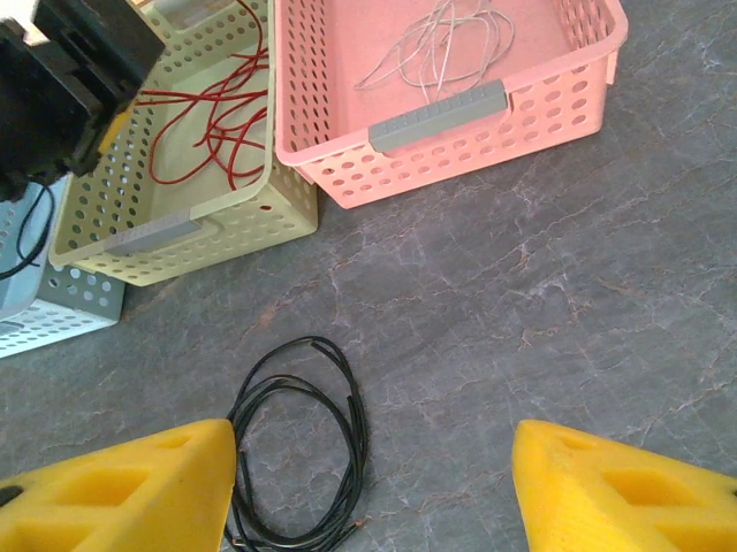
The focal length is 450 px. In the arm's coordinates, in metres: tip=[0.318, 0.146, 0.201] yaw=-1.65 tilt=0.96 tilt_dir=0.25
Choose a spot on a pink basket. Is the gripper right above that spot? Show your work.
Pink basket: at (461, 150)
Where the gripper would land: (517, 465)
Offset right in the picture ≈ -0.004 m
Offset up in the picture ≈ 0.190 m
Picture right, in the arm's axes = (cos(yaw), sin(yaw)) = (cos(-1.65), sin(-1.65)) = (-0.079, -0.997)
Picture up, in the arm's axes = (-sin(yaw), cos(yaw)) = (0.997, -0.079)
Move = offset right × picture right + offset up × picture up = -0.004 × (-0.079, -0.997) + 0.190 × (0.997, -0.079) = (0.190, -0.011) m
Goal = tip + move = (0.318, 0.146) + (0.190, -0.011) = (0.508, 0.135) m
Distance to move = √(0.190² + (-0.011)²) = 0.190 m
Lined up (within 0.02 m)? 0.190 ≥ 0.02, so no
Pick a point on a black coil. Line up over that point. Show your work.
Black coil: at (305, 450)
Where the gripper would land: (517, 465)
Offset right in the picture ≈ -0.134 m
Offset up in the picture ≈ 0.012 m
Picture right, in the arm's axes = (cos(yaw), sin(yaw)) = (cos(-1.65), sin(-1.65)) = (-0.079, -0.997)
Picture up, in the arm's axes = (-sin(yaw), cos(yaw)) = (0.997, -0.079)
Move = offset right × picture right + offset up × picture up = -0.134 × (-0.079, -0.997) + 0.012 × (0.997, -0.079) = (0.023, 0.133) m
Goal = tip + move = (0.318, 0.146) + (0.023, 0.133) = (0.341, 0.279) m
Distance to move = √(0.023² + 0.133²) = 0.135 m
Lined up already (within 0.02 m)? 0.135 ≥ 0.02, so no
